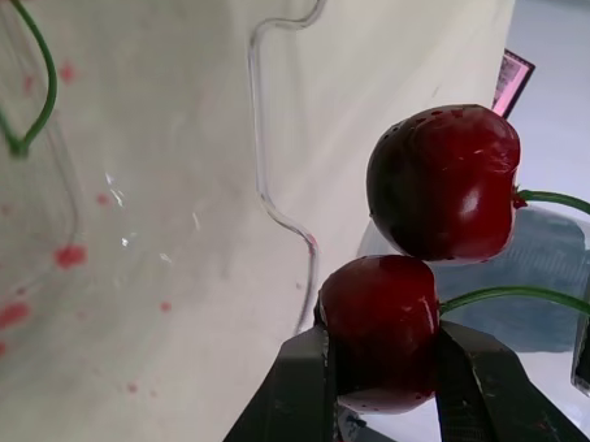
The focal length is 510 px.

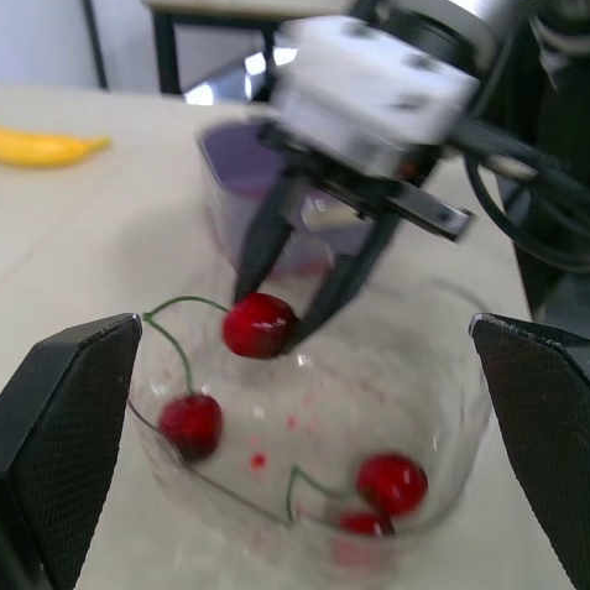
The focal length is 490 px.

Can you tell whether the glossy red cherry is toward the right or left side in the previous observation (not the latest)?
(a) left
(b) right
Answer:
(b)
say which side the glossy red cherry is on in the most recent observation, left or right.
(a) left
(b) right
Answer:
(b)
